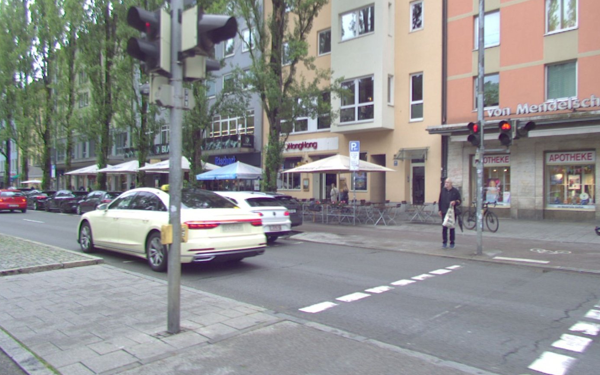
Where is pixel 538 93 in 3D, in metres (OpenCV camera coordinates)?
(10.29, -3.93, 18.04)

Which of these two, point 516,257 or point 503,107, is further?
point 503,107

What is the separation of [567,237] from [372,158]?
12.9 meters

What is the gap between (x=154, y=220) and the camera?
774 cm

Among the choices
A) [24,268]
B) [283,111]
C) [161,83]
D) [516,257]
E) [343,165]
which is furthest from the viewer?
[283,111]

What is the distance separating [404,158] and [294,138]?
29.8ft

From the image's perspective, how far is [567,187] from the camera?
1827cm

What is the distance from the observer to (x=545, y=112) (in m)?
17.8

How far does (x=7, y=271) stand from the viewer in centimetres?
726

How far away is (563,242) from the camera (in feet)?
38.4

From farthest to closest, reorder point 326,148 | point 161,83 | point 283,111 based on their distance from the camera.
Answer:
point 326,148 > point 283,111 > point 161,83

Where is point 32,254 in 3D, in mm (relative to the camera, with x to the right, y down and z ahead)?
(-5362, 1304, 8910)

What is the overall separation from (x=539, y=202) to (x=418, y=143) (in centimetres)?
649

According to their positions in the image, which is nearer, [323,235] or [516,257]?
[516,257]

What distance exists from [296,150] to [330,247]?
17.4 m

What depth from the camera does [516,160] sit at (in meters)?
18.8

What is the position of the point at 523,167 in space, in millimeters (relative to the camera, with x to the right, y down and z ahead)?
(9865, -842, 18578)

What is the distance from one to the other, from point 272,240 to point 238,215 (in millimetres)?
746

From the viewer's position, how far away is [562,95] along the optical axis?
57.7 ft

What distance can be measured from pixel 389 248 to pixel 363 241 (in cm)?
176

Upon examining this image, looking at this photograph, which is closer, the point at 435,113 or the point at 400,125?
the point at 435,113

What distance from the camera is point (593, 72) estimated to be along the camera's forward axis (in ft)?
54.6

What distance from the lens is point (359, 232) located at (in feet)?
49.9
